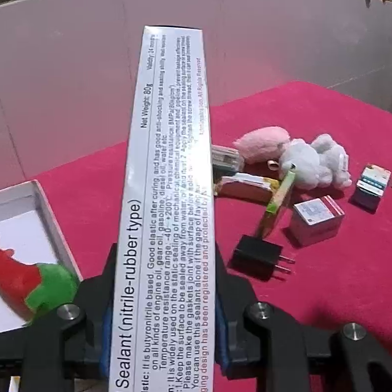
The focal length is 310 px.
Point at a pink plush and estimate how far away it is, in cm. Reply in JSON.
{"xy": [263, 142], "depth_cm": 38.1}
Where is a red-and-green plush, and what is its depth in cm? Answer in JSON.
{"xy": [26, 277], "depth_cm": 23.1}
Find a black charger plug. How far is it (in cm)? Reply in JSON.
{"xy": [260, 257], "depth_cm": 26.5}
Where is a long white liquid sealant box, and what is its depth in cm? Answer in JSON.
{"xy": [167, 215], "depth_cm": 9.3}
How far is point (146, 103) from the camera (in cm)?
11.5
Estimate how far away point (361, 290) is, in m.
0.236
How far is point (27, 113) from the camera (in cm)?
39.1
